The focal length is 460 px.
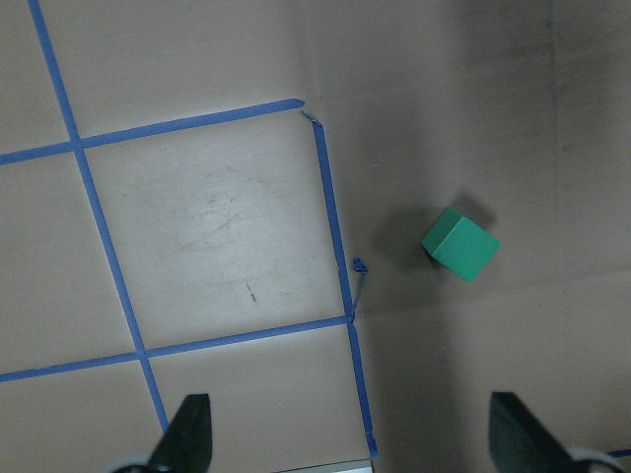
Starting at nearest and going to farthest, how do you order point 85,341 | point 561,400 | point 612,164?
point 612,164 < point 85,341 < point 561,400

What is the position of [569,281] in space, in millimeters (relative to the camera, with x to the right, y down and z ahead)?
(277, 47, 504)

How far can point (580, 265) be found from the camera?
0.499 meters

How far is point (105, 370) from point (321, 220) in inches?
11.83

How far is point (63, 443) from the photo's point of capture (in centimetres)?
54.5

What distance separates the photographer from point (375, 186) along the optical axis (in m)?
0.471

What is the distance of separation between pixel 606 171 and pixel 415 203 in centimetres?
20.0

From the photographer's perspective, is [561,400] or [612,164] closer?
[612,164]

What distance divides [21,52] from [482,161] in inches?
18.06

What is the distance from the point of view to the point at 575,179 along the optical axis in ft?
1.552

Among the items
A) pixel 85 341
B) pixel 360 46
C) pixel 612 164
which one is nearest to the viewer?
pixel 360 46

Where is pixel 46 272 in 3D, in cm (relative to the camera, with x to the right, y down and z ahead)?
(-28.9, 3.6, 48.7)

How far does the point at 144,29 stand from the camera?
0.425 metres

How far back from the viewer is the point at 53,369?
0.521 metres

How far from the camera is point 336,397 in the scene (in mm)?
537

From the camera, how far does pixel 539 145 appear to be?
0.463 m

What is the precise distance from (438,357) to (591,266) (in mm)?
194

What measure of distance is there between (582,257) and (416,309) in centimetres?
18.7

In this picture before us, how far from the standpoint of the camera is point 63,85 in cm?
43.7

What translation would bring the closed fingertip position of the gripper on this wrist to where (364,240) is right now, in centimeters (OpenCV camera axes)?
(3.7, -5.5, 32.6)

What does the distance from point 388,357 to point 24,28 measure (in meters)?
0.496

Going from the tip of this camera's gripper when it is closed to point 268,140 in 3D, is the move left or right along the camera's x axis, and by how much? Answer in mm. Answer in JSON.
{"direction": "left", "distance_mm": 62}

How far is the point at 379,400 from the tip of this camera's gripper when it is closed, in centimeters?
40.6

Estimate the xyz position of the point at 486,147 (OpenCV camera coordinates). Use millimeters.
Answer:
(170, -92, 462)

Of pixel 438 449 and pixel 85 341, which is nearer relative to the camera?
pixel 85 341

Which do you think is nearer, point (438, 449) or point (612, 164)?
point (612, 164)

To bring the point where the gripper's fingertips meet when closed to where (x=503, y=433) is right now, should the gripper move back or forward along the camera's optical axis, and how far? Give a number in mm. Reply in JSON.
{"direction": "back", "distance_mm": 26}
